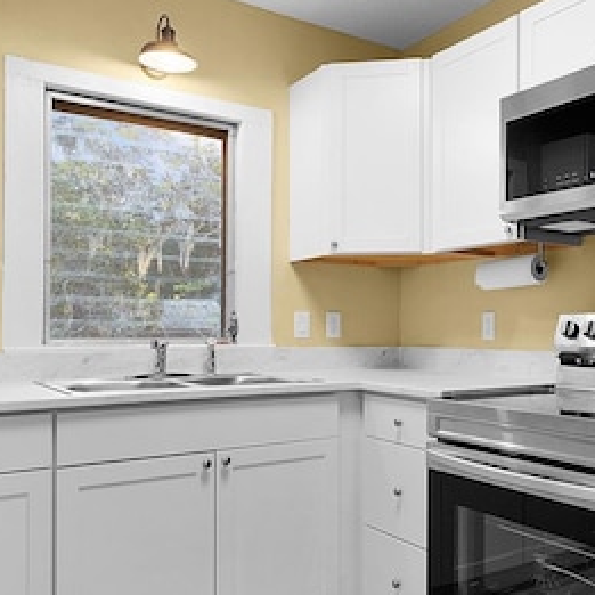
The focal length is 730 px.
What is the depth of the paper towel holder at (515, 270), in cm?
291.8
